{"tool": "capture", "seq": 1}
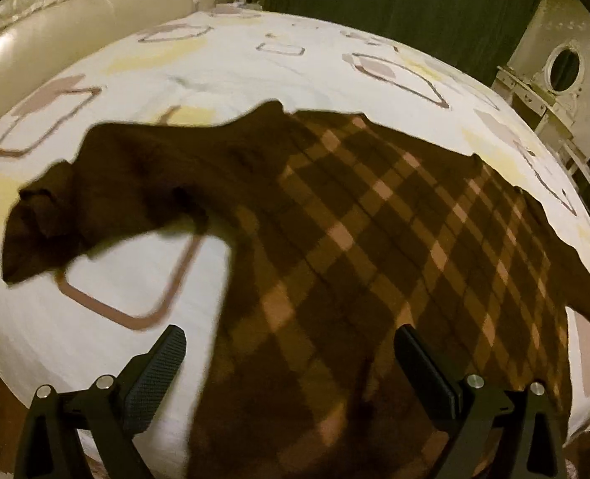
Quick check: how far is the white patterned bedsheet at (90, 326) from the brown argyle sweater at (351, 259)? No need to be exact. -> It's about 18 centimetres.
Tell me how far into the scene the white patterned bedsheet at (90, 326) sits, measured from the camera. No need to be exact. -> 12 centimetres, roughly.
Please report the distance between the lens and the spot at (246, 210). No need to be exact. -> 16 centimetres, roughly.
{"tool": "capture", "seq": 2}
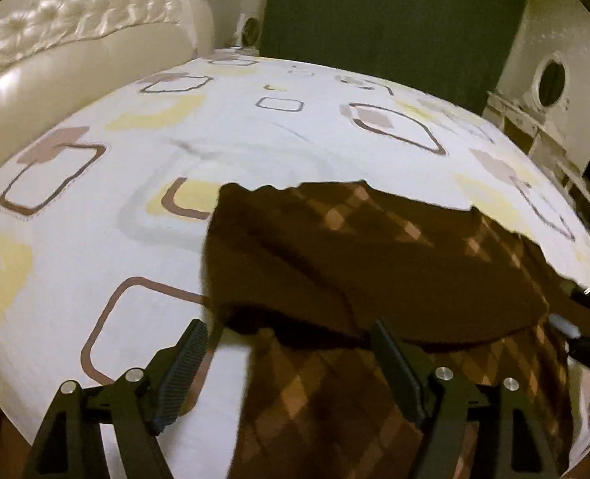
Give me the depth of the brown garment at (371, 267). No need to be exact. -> It's about 22 centimetres away.
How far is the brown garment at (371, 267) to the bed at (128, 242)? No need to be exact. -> Estimated: 24 centimetres.
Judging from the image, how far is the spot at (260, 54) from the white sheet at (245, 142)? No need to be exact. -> That's roughly 265 centimetres.
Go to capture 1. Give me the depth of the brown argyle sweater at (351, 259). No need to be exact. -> Looks like 16 centimetres.
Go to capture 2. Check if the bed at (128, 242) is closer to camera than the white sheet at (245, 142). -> yes
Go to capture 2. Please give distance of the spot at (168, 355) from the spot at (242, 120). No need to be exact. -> I'd say 46 centimetres.
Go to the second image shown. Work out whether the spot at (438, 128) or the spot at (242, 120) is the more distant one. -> The spot at (438, 128) is more distant.
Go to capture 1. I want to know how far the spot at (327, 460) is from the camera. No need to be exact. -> It's roughly 9 centimetres from the lens.
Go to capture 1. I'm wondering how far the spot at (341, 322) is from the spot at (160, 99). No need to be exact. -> About 35 centimetres, straight-line.
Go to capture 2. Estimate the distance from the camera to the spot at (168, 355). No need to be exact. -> I'd say 8 centimetres.
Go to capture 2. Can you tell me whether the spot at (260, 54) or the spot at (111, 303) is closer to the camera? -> The spot at (111, 303) is in front.
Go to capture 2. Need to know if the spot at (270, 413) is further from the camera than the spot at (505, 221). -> no
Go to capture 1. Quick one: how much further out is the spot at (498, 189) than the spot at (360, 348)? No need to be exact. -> Something like 14 centimetres.
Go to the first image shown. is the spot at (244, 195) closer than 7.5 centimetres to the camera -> no
